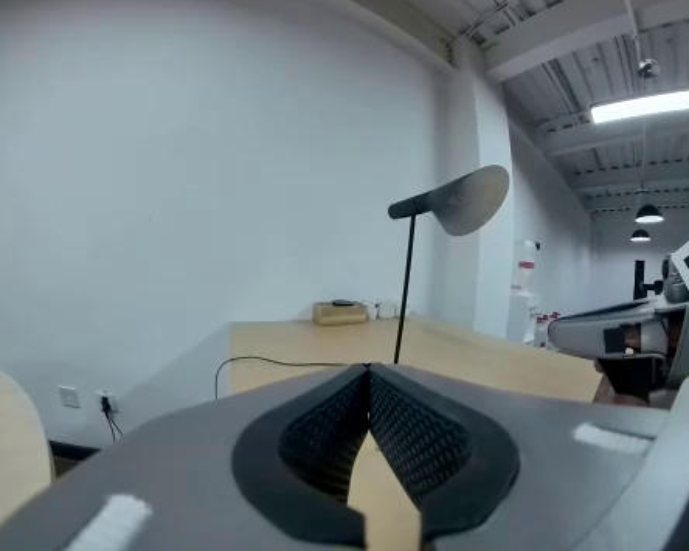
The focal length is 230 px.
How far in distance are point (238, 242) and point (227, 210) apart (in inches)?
5.52

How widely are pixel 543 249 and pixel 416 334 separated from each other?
2.815m

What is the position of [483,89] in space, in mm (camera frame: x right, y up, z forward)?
(1033, 1394, 1269)

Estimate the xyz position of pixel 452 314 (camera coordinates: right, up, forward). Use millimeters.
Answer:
(702, -263, 1439)

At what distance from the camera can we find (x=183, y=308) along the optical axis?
0.845 metres

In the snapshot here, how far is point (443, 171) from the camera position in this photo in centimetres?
141.5

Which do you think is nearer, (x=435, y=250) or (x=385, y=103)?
(x=385, y=103)

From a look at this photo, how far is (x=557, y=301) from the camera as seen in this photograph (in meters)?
2.917

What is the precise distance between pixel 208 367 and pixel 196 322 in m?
0.202

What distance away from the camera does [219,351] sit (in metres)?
0.921

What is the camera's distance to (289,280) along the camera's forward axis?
103.5cm

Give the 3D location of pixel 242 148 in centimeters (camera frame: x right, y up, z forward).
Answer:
(-43.7, 53.0, 87.0)

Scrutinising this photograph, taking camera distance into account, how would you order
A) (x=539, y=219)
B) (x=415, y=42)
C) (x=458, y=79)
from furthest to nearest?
(x=539, y=219) > (x=458, y=79) > (x=415, y=42)

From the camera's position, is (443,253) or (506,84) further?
(506,84)

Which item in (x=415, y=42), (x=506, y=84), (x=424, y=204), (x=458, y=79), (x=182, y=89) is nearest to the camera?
(x=424, y=204)

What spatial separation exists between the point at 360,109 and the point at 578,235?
534.2cm

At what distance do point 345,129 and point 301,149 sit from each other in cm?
27.6

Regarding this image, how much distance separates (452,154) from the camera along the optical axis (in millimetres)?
1402

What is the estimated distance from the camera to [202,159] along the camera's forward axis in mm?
805

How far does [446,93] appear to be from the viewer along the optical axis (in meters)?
1.384

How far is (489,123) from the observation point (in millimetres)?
1302

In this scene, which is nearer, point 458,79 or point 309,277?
point 309,277

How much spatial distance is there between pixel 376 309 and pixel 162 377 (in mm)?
1015
